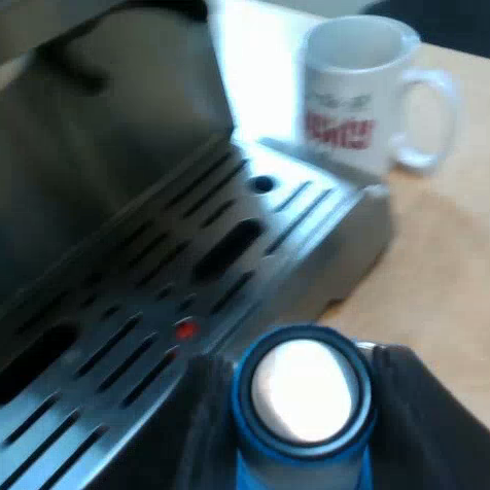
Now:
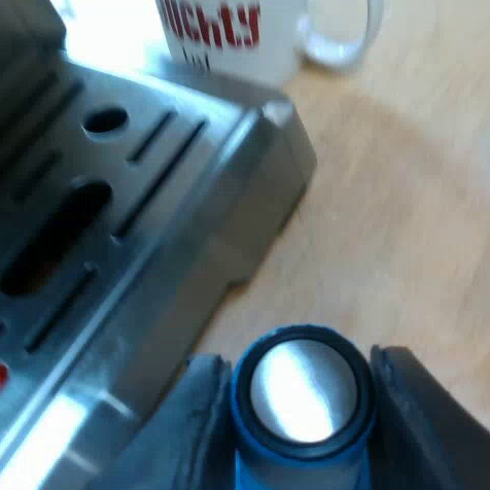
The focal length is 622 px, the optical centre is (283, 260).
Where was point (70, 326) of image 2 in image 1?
[236, 301]
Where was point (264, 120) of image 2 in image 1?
[367, 196]
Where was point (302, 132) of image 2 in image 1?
[390, 208]
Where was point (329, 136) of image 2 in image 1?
[407, 216]
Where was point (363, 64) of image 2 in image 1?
[438, 171]
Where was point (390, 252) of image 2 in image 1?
[443, 299]
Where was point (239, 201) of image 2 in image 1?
[345, 244]
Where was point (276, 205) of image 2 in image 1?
[367, 254]
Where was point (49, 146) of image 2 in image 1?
[227, 194]
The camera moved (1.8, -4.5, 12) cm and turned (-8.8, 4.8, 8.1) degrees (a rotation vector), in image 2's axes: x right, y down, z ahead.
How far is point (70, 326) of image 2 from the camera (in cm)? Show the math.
Match in image 1: (236, 301)
Lens distortion: small
With the camera's turn undone = (236, 301) rotated by (8.8, -4.8, -8.1) degrees = (183, 215)
Shift in x = 183 - 70 = 113 px
Pixels from centre = 183 - 283 = -100 px
Depth = (focal length · move right - pixels from centre · move ahead) / shift = (622 · 1.8 - (-100) · 12) / 113 = (1119.6 - (-1200)) / 113 = 2319.6 / 113 = 20.5 cm
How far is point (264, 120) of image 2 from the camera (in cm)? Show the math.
Match in image 1: (367, 196)
Lens distortion: small
With the camera's turn undone = (367, 196) rotated by (8.8, -4.8, -8.1) degrees = (299, 90)
Shift in x = 299 - 264 = 35 px
Pixels from centre = 299 - 283 = 16 px
Depth = (focal length · move right - pixels from centre · move ahead) / shift = (622 · 1.8 - 16 · 12) / 35 = (1119.6 - 192) / 35 = 927.6 / 35 = 26.5 cm
